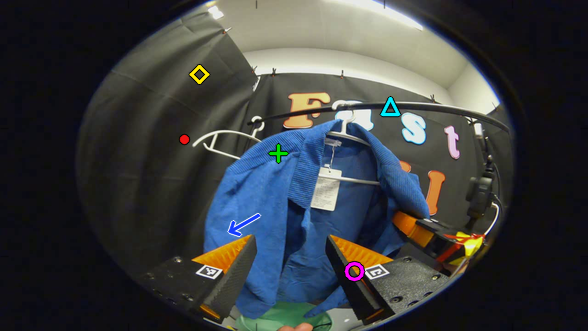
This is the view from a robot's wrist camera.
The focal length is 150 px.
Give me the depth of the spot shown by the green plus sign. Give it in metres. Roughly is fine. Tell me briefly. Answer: It's roughly 0.26 metres from the lens.
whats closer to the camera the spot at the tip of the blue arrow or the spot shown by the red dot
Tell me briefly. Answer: The nearer one is the spot at the tip of the blue arrow.
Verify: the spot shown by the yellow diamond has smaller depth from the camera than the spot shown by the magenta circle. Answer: no
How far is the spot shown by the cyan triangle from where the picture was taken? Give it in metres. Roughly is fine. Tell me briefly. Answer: The camera is 0.21 metres from the spot shown by the cyan triangle.
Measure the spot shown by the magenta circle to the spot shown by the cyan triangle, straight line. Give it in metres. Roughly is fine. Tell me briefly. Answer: 0.29 metres or so.
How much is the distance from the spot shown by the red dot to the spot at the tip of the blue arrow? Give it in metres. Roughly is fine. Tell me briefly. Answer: Just about 0.56 metres.
